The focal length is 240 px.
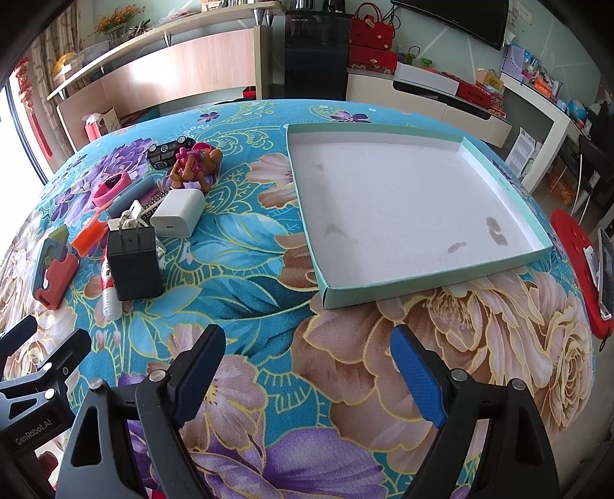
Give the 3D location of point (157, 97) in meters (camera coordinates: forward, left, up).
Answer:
(1.025, 0.975, 1.094)

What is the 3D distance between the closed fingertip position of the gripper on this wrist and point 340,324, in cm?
3.4

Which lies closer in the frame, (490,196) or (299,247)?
(299,247)

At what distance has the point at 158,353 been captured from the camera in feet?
0.443

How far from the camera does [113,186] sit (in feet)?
0.791

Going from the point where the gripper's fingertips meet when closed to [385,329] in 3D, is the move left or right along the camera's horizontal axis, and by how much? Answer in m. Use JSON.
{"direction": "right", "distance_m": 0.054}

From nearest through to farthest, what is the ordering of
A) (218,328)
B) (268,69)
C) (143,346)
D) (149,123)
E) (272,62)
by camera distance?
(218,328) < (143,346) < (149,123) < (268,69) < (272,62)

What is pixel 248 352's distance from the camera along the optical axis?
0.142 metres

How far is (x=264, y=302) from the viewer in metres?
0.163

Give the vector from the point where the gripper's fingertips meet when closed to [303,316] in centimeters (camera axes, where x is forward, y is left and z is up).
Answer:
(2.9, 0.3, 0.1)

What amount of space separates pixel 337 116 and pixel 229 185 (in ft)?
0.746

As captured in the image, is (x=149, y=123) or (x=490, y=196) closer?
(x=490, y=196)

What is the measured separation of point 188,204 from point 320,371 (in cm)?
17.4

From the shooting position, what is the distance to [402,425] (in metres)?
0.114

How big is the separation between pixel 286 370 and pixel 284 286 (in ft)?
0.201

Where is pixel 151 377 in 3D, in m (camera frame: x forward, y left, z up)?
(0.063, 0.055, -0.040)

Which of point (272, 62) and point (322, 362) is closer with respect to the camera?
point (322, 362)

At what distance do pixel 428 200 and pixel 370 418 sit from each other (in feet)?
0.720

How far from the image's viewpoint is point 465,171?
0.271 metres

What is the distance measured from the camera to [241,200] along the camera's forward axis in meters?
0.223

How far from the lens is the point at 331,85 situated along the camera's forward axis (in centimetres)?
98.5

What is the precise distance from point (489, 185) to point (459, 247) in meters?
0.171

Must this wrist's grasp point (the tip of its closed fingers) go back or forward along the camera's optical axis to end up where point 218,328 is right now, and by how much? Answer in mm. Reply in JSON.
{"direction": "back", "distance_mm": 27}

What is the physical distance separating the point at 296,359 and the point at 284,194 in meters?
0.157

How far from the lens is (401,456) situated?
0.334 feet

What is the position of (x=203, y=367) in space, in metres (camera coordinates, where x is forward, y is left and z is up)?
(0.082, 0.041, -0.042)

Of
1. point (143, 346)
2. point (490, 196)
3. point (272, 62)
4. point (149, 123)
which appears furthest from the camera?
point (272, 62)
